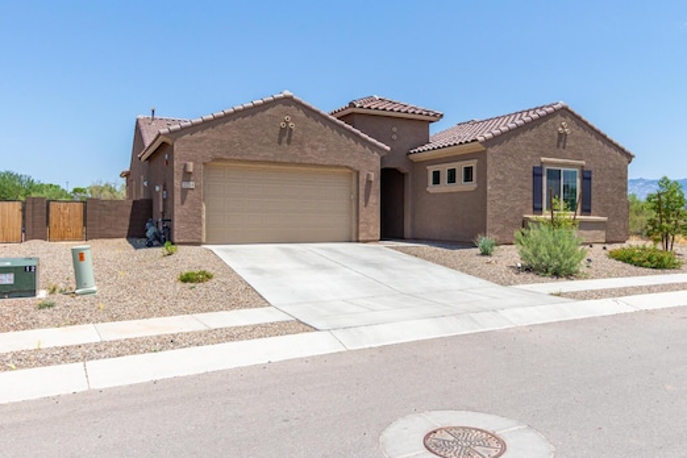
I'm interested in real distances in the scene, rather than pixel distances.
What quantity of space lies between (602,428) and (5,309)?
869 cm

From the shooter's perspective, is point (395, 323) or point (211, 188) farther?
point (211, 188)

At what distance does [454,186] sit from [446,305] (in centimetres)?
1050

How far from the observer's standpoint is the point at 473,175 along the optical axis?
1913 centimetres

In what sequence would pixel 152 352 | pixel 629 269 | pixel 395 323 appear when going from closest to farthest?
1. pixel 152 352
2. pixel 395 323
3. pixel 629 269

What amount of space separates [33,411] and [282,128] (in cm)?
1347

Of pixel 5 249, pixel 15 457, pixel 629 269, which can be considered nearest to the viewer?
pixel 15 457

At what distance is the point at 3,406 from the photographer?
17.7 feet

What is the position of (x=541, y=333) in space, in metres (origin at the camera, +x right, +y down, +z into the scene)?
(3.00, 1.59, 8.39)

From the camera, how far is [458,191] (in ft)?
64.8

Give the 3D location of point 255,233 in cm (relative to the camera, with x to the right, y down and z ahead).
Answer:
(-276, 14, 1798)

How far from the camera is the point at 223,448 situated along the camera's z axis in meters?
4.37

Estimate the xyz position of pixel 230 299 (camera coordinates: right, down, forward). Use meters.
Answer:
(-2.04, 1.28, 10.34)

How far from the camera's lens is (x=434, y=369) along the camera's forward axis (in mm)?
6470

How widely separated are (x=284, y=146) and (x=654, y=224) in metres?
12.6

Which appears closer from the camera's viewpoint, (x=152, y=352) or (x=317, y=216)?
(x=152, y=352)

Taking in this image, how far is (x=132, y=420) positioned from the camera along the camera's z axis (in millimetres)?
4991

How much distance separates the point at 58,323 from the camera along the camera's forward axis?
8.46m

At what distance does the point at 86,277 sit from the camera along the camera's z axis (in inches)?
412

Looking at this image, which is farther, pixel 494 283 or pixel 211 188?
pixel 211 188

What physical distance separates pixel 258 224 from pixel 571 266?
946cm

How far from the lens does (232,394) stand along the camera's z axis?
5.67 m

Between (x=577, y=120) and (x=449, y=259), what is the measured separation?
346 inches
